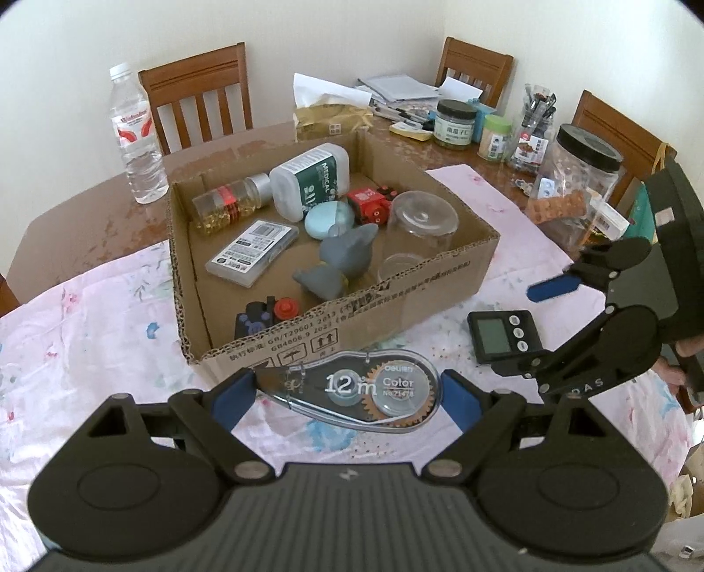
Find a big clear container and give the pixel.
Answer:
(580, 175)

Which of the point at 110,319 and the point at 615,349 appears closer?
the point at 615,349

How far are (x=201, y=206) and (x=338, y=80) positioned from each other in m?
1.18

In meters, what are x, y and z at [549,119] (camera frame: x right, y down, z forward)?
(0.320, -0.281, 0.395)

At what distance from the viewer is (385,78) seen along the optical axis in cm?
118.1

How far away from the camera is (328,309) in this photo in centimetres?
19.9

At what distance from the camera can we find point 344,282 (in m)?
0.26

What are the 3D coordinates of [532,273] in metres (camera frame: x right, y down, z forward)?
(0.206, -0.025, 0.327)

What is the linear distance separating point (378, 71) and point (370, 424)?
1.49 m

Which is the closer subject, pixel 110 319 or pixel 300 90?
pixel 110 319

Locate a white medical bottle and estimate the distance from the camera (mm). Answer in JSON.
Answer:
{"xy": [310, 180], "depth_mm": 322}

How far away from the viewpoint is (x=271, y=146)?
20.53 inches

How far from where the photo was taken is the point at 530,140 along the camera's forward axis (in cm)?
43.3

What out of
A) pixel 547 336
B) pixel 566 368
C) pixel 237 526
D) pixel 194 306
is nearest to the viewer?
pixel 237 526

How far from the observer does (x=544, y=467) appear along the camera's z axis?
0.05m

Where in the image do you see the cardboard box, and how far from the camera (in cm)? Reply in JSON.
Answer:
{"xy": [396, 290], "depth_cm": 22.1}

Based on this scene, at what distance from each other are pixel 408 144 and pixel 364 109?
0.326 ft

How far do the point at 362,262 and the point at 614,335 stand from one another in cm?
19.2

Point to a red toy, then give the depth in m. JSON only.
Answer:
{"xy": [367, 204], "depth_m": 0.320}

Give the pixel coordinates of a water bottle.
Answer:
[133, 141]

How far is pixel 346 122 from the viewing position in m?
0.48

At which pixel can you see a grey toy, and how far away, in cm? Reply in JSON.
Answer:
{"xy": [341, 261], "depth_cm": 25.5}

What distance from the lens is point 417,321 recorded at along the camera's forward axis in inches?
10.77
